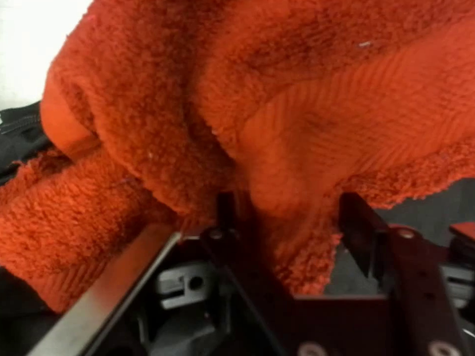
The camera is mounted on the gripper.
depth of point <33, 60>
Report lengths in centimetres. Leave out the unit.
115.8

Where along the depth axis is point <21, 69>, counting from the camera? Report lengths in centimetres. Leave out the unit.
116.9

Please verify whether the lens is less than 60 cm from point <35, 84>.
no

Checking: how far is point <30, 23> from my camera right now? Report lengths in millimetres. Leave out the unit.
1110

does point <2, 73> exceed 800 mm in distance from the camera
yes

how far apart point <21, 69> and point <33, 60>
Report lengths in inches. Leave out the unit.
2.1

